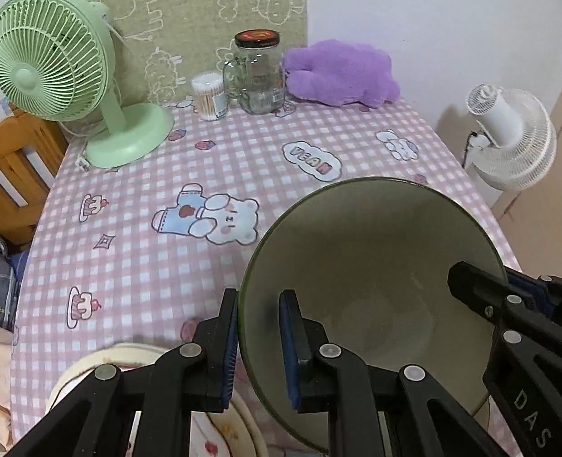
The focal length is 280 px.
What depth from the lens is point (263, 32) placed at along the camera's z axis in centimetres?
36.7

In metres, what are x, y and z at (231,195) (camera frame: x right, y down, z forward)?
(-0.063, -0.043, 0.351)

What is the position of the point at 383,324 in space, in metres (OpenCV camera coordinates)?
(0.058, 0.053, 0.143)

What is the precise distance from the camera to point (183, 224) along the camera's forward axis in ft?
1.065

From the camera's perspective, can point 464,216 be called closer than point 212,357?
No

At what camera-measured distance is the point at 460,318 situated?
0.119 meters

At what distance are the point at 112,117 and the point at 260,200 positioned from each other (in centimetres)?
29.8

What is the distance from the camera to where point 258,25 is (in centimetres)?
40.9

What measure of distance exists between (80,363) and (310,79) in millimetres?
521

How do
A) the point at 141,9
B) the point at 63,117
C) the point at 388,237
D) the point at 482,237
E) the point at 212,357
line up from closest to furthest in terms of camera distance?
1. the point at 212,357
2. the point at 482,237
3. the point at 388,237
4. the point at 63,117
5. the point at 141,9

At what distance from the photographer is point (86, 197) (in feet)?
1.144

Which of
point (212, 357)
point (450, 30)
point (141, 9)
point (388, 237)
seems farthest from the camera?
point (450, 30)

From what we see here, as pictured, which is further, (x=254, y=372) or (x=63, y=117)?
(x=63, y=117)

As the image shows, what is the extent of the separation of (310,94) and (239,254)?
0.320m

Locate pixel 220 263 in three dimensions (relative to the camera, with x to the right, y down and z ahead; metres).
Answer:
(-0.066, 0.038, 0.297)

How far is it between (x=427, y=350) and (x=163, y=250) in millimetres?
282

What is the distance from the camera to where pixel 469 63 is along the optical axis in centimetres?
51.9

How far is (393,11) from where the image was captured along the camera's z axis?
406mm

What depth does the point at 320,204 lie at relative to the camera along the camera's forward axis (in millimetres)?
128

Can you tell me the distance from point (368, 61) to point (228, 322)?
0.506 m

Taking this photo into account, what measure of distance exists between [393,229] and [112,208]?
0.355 metres

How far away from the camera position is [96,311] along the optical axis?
0.838 ft
